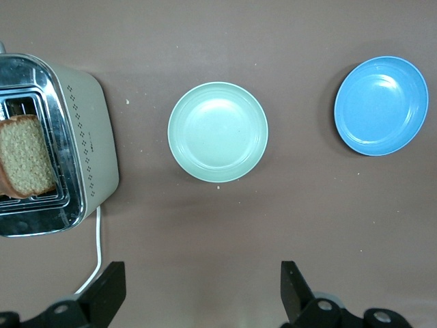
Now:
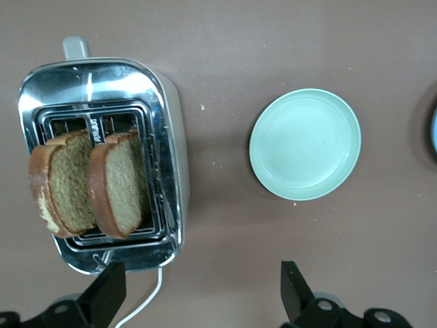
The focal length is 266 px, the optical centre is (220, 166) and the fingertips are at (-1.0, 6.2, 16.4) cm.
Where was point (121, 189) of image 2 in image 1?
[19, 157]
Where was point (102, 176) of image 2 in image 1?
out of view
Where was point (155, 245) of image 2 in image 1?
[58, 209]
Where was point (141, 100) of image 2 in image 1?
[36, 86]
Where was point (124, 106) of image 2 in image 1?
[23, 91]
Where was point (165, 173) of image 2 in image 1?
[62, 146]
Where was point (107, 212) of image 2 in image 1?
[0, 172]
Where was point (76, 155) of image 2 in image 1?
out of view
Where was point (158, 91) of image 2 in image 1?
[50, 79]
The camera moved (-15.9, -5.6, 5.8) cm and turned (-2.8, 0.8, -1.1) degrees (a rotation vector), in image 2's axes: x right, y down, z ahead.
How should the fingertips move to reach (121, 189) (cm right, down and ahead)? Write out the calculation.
Match in image 1: (19, 157)
Lens distortion: small
With the camera's turn undone = (19, 157) rotated by (2.8, -0.8, 1.1) degrees = (13, 140)
Disparity in x = 13 - 121 = -108 px
Pixels from centre = 13 - 220 = -207 px
Depth = (focal length × move right - pixels from centre × move ahead) / disparity = (266 × (-15.9) - (-207) × 5.8) / (-108) = (-4229.4 - (-1200.6)) / (-108) = -3028.8 / (-108) = 28.0 cm
Right of the camera = (x - centre x) × depth / focal length = (121 - 220) × 28.0 / 266 = -10.4 cm
Down from the camera = (y - centre y) × depth / focal length = (189 - 166) × 28.0 / 266 = 2.4 cm
Offset = (right, down, depth) - fingertips = (-10.4, 2.4, 28.0) - (-1.0, 6.2, 16.4) = (-9.4, -3.8, 11.6) cm
Between the fingers? no
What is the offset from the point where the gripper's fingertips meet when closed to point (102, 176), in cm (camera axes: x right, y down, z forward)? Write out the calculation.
Match in image 1: out of view, so can't triangulate
Depth by eye ≈ 24.3 cm
Right of the camera = (x - centre x) × depth / focal length = (102 - 220) × 24.3 / 266 = -10.8 cm
Down from the camera = (y - centre y) × depth / focal length = (176 - 166) × 24.3 / 266 = 0.9 cm
Offset = (right, down, depth) - fingertips = (-10.8, 0.9, 24.3) - (-1.0, 6.2, 16.4) = (-9.8, -5.3, 7.9) cm
Between the fingers? no
